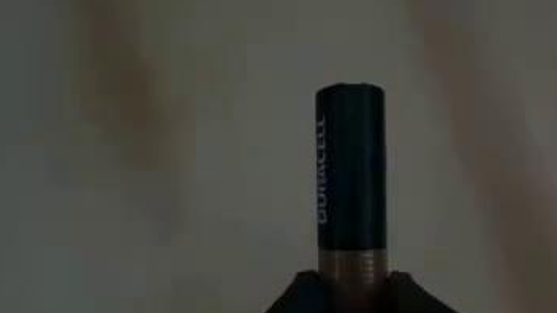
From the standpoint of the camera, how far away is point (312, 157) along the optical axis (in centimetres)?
20.0

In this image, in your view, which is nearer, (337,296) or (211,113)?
(337,296)

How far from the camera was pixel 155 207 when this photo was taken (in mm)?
193

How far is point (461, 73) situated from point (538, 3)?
0.05 meters

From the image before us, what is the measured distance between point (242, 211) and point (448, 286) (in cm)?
8.4

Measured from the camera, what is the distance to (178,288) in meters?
0.19

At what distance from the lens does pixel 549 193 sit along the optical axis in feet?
0.66

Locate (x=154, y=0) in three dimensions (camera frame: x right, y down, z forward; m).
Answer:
(-0.049, -0.061, 0.213)

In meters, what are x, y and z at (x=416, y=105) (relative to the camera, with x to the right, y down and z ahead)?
(0.056, -0.020, 0.206)

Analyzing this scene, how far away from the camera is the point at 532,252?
0.637ft

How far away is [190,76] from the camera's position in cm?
20.6

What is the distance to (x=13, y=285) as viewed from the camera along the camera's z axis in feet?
0.61

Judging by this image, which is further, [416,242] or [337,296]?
[416,242]

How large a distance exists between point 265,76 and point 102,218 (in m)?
0.08

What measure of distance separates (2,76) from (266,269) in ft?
0.41

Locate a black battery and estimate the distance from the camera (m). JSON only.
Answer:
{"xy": [350, 187], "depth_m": 0.101}

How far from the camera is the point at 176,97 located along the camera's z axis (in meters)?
0.20

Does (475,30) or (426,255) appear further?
(475,30)
